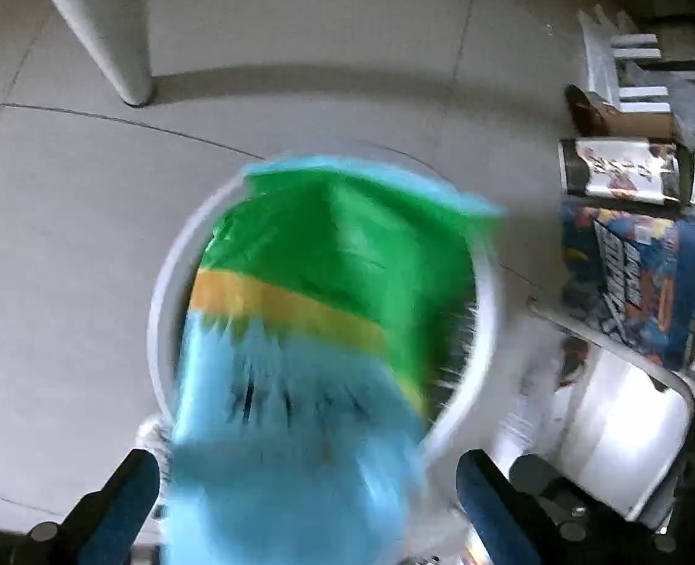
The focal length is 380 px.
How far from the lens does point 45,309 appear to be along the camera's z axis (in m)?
0.358

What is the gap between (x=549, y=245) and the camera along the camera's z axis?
68.3cm

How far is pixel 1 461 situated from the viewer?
13.17 inches

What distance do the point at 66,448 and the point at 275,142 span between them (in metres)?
0.510

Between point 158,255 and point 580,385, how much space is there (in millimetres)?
982

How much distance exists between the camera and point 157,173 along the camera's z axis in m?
0.397

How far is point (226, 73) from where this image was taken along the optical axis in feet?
1.338

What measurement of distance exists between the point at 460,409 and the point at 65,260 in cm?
45.8

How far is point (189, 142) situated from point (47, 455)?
47.8 cm

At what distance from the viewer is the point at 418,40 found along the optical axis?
502mm

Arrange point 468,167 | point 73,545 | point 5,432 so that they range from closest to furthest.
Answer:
point 73,545 → point 5,432 → point 468,167

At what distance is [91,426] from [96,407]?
34 mm

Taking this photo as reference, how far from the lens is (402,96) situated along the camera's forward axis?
0.507 m

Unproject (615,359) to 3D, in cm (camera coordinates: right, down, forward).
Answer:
(71.9, 16.5, 80.0)

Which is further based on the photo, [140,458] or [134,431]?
[134,431]

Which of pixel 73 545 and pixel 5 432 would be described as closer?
pixel 73 545

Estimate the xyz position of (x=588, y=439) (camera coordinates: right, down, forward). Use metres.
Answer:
(0.653, 0.374, 0.783)

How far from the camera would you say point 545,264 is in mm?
686

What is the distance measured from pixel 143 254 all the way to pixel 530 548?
45.6 cm

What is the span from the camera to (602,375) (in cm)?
82.2

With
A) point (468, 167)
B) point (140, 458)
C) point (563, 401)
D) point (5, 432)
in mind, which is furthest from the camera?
point (563, 401)

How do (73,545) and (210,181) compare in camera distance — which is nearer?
(73,545)

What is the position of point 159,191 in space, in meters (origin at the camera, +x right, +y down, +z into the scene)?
(-0.218, -0.117, 0.401)
